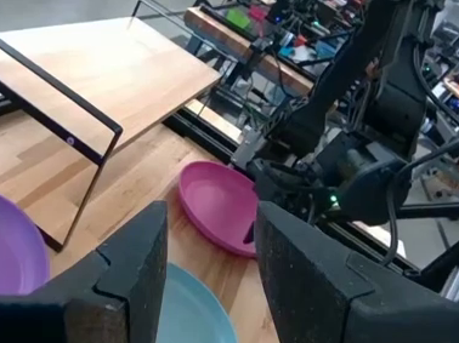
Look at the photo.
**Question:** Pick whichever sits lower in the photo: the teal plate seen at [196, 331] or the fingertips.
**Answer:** the teal plate seen at [196, 331]

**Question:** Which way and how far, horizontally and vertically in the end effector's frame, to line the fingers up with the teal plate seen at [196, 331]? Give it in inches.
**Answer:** right: 0.2, down: 11.0

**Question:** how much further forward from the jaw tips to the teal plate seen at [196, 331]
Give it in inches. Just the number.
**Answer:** 9.6

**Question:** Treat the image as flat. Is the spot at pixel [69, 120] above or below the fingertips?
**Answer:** above

